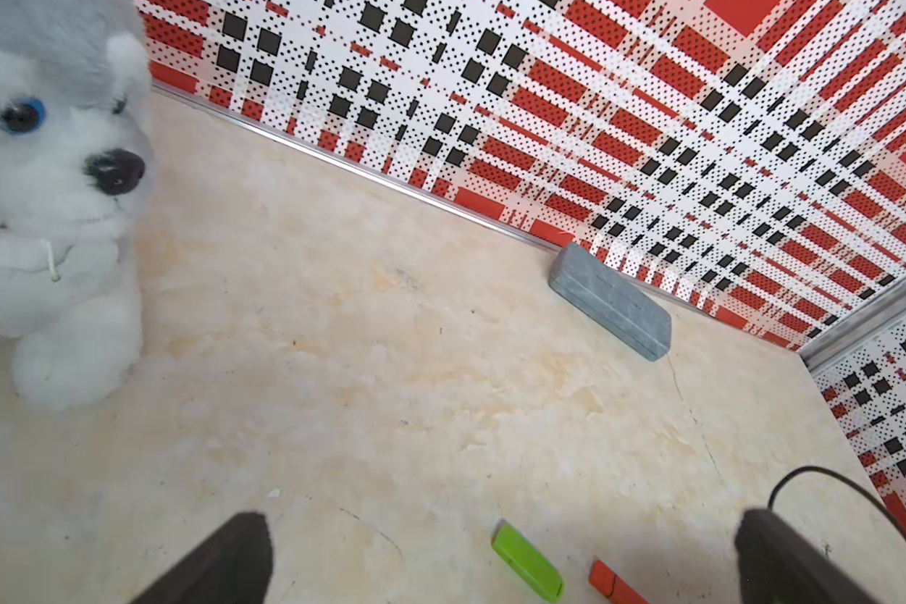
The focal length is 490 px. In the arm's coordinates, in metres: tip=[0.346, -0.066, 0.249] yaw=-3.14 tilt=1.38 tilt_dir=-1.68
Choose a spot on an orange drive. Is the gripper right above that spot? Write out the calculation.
Orange drive: pixel (621, 592)
Spot straight below the gripper: below the picture
Error right in the picture ≈ 0.240 m
Error up in the picture ≈ 0.095 m
Picture right, in the arm's axes = (cos(yaw), sin(yaw)) = (cos(-3.14), sin(-3.14)) = (-1.000, -0.002)
Picture up, in the arm's axes = (-sin(yaw), cos(yaw)) = (0.002, -1.000)
Move = error right × picture right + error up × picture up = 0.240 × (-1.000, -0.002) + 0.095 × (0.002, -1.000) = (-0.240, -0.095) m
New position = tip + move = (0.346, -0.066) + (-0.240, -0.095) = (0.106, -0.161) m
Length of the move = √((-0.240)² + (-0.095)²) = 0.258 m
Lined up (within 0.02 m)? 0.258 ≥ 0.02, so no
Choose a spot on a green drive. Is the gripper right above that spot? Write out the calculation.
Green drive: pixel (526, 563)
Spot straight below the gripper: below the picture
Error right in the picture ≈ 0.154 m
Error up in the picture ≈ 0.097 m
Picture right, in the arm's axes = (cos(yaw), sin(yaw)) = (cos(-3.14), sin(-3.14)) = (-1.000, -0.002)
Picture up, in the arm's axes = (-sin(yaw), cos(yaw)) = (0.002, -1.000)
Move = error right × picture right + error up × picture up = 0.154 × (-1.000, -0.002) + 0.097 × (0.002, -1.000) = (-0.154, -0.097) m
New position = tip + move = (0.346, -0.066) + (-0.154, -0.097) = (0.192, -0.163) m
Length of the move = √((-0.154)² + (-0.097)²) = 0.182 m
Lined up (within 0.02 m)? 0.182 ≥ 0.02, so no
